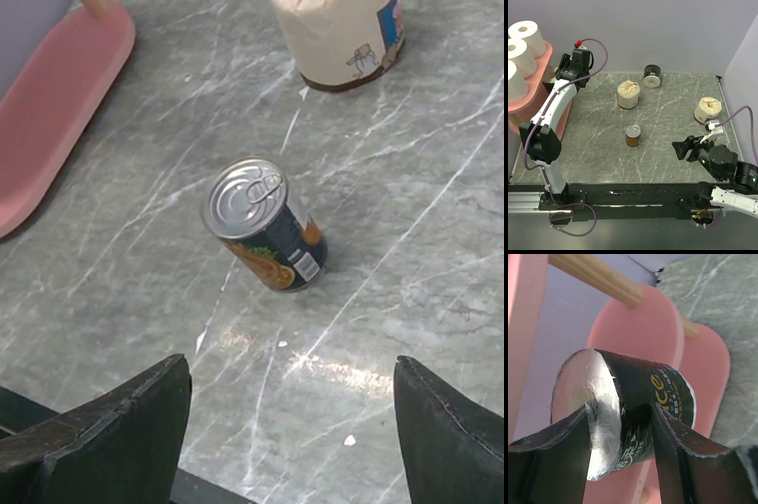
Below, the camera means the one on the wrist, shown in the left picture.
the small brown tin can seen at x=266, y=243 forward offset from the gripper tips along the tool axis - 209 millimetres
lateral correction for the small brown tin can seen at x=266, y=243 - 28 millimetres to the left
